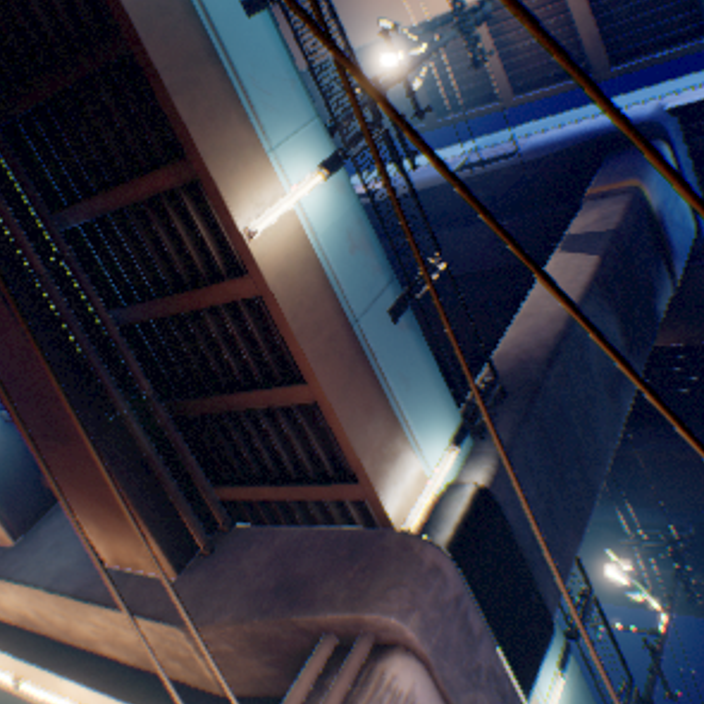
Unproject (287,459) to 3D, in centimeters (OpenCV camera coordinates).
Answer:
(-109, 163, 1226)

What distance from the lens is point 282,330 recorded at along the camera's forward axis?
1025 centimetres

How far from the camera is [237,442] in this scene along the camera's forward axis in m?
12.7

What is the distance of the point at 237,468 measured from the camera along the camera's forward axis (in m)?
12.9

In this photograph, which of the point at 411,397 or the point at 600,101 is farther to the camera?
the point at 411,397

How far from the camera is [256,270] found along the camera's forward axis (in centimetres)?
982

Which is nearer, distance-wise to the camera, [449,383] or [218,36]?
[218,36]

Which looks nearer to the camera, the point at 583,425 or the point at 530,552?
the point at 530,552

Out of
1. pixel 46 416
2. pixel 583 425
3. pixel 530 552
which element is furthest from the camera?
pixel 583 425

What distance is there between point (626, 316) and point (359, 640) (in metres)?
10.6

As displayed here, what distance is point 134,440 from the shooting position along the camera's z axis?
12124 mm

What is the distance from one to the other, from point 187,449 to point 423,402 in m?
3.89

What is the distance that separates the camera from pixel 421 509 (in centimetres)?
1190

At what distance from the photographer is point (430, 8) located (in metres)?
20.6

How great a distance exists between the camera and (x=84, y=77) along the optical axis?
29.9 ft

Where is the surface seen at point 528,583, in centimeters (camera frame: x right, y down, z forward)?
(264, 352, 1294)

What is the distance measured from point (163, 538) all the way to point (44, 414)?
278 cm

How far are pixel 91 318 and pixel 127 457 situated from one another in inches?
89.2

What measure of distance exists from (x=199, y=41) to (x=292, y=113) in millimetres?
1774

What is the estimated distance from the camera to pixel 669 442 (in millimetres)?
27799

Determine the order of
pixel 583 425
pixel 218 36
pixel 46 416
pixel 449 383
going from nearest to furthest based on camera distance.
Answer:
pixel 218 36 → pixel 46 416 → pixel 583 425 → pixel 449 383

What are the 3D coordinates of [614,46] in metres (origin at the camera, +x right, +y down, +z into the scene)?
(7.00, -8.39, 20.99)

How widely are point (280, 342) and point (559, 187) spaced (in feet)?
49.3
